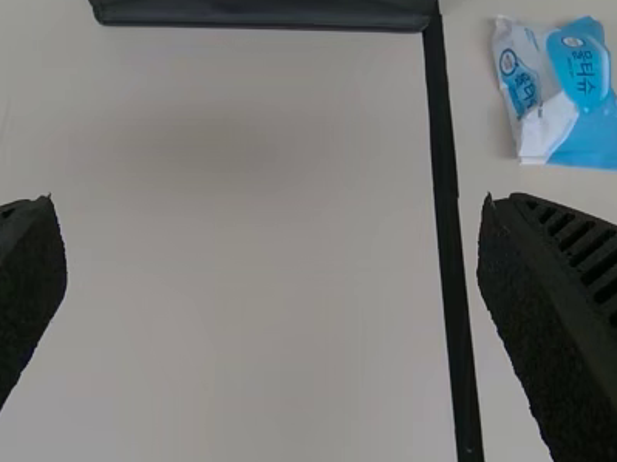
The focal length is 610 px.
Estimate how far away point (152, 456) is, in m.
0.39
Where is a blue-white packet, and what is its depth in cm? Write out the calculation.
Position in the image: (569, 119)
Edge pixels: (507, 108), (609, 82)
Size in the image = √((609 - 507)² + (108 - 82)²) = 105 px
True size ≈ 7.7 cm
Depth = focal length × true size / size in the image = 610 × 7.7 / 105 = 44.7 cm
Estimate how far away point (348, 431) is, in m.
0.40
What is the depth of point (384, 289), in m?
0.44
